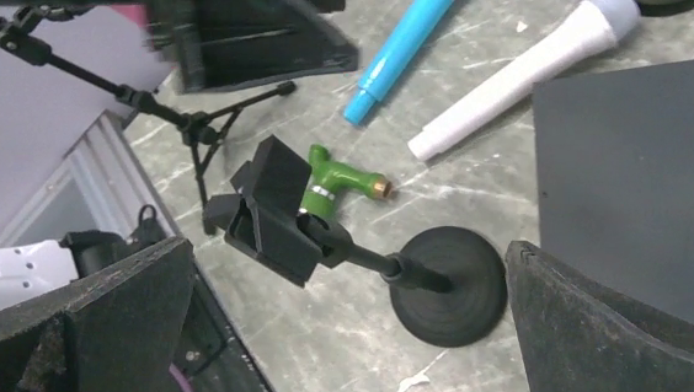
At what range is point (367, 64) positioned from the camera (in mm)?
593

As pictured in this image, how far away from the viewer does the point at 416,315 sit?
0.49 metres

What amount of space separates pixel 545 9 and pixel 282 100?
307mm

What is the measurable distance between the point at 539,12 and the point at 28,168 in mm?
704

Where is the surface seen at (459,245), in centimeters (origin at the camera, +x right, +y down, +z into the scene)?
(10.3, 4.5, 48.7)

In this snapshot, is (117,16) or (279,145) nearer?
(279,145)

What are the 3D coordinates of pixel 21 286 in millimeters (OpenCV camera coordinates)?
(-272, 76, 457)

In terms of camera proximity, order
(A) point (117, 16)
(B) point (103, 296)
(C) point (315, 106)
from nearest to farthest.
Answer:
(B) point (103, 296)
(C) point (315, 106)
(A) point (117, 16)

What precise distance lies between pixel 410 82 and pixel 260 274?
265mm

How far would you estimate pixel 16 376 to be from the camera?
0.08 metres

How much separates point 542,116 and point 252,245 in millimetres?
315

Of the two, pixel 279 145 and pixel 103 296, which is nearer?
pixel 103 296

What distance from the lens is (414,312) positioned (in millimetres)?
490

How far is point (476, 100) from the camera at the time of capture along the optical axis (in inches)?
19.32

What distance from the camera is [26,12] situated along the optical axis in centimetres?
42.0

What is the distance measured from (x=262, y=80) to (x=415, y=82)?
1.112 feet

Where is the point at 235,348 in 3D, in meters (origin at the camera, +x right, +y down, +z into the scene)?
(-0.119, 0.163, 0.581)

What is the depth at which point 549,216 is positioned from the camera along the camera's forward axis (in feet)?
1.36

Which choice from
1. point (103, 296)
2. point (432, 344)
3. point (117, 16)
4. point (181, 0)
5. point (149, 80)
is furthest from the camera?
point (149, 80)

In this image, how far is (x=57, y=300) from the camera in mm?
100

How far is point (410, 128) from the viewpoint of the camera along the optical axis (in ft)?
1.81

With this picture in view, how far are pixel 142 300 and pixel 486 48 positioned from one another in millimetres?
488

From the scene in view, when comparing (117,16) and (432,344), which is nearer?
(432,344)
